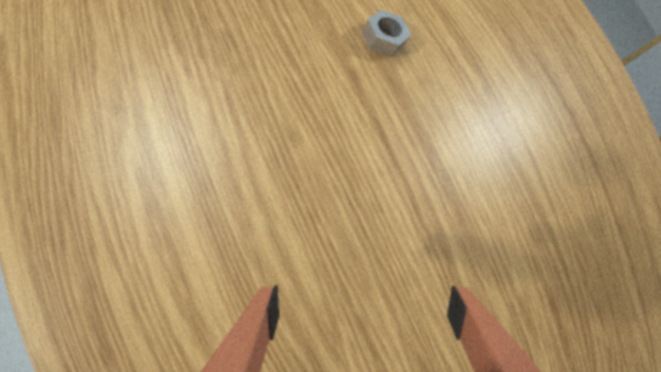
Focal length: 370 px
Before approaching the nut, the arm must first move three centimetres right and thirteen centimetres up.
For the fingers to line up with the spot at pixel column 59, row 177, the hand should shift nineteen centimetres left.
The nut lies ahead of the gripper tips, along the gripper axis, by nineteen centimetres.
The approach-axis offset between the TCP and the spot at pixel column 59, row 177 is seven centimetres.
